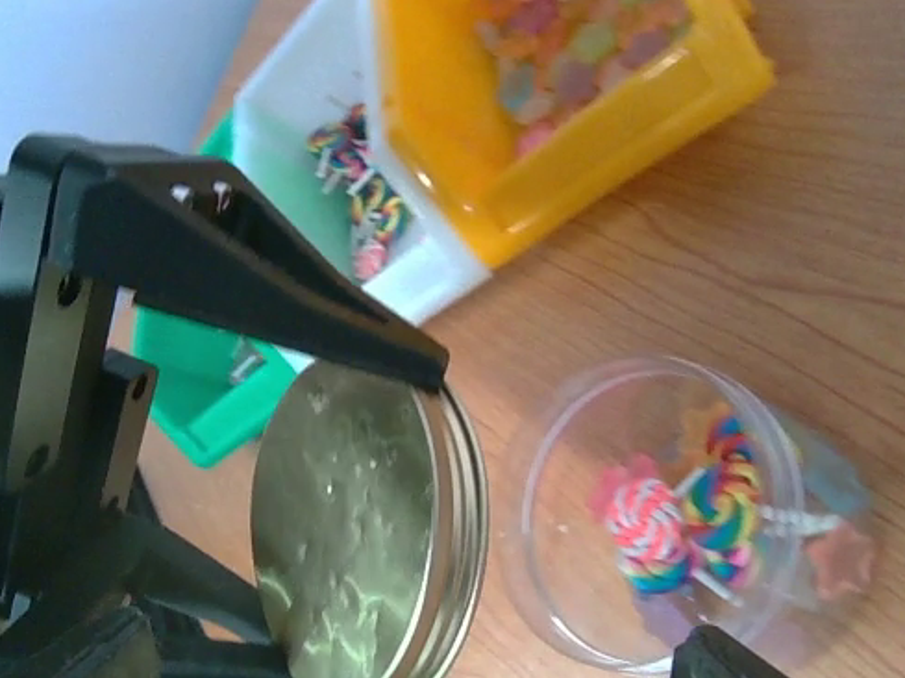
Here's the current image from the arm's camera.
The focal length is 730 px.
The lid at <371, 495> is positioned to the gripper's left.
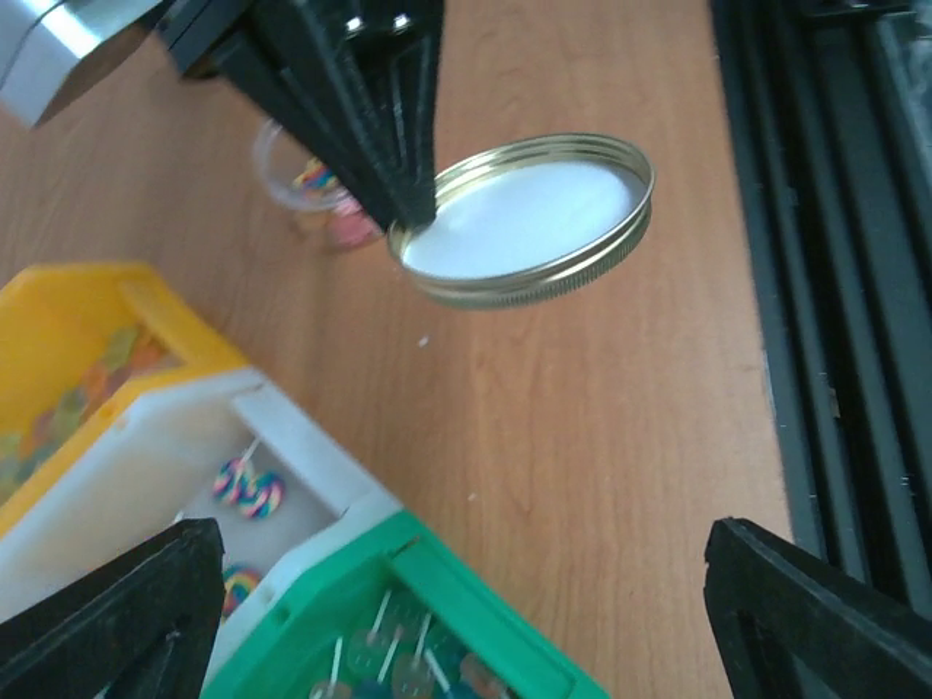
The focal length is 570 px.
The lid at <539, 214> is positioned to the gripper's right.
